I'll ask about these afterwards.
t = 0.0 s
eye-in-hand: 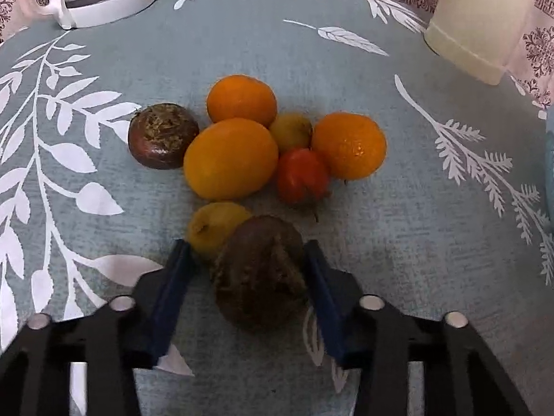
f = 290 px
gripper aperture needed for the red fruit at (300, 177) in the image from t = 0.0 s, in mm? 26
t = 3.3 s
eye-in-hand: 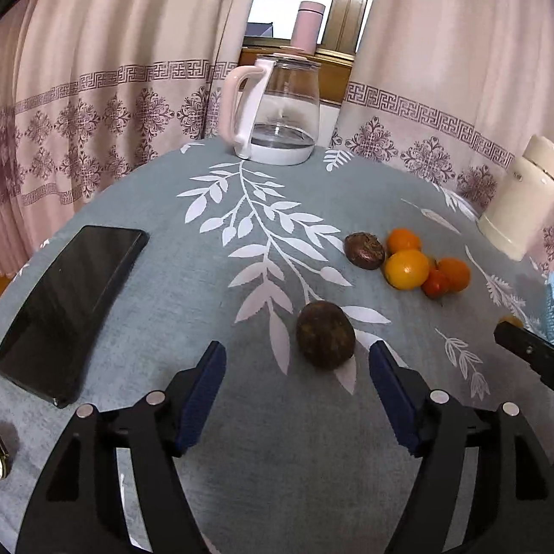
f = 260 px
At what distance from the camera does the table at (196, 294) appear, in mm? 179
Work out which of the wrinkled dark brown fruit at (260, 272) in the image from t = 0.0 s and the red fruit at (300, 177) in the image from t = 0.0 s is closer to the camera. wrinkled dark brown fruit
